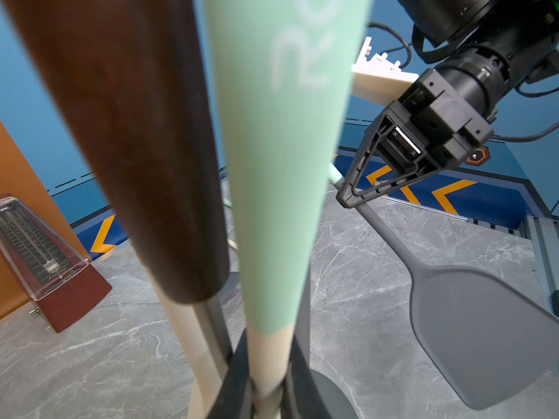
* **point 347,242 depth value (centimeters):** 48
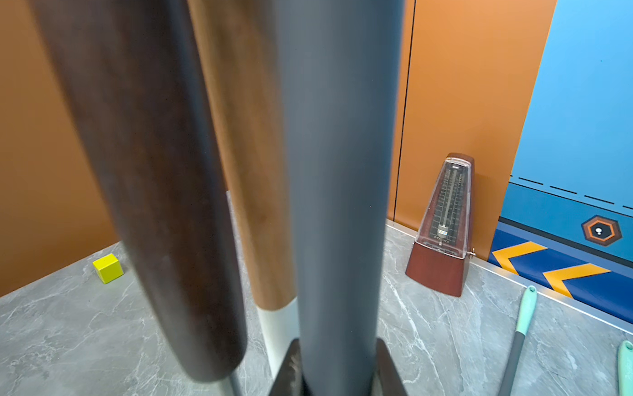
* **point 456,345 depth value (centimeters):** 42
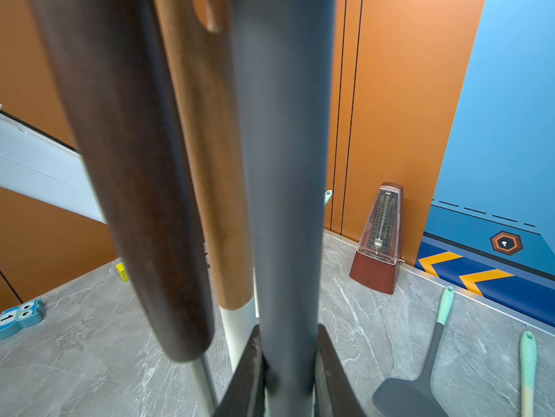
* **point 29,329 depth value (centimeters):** 46
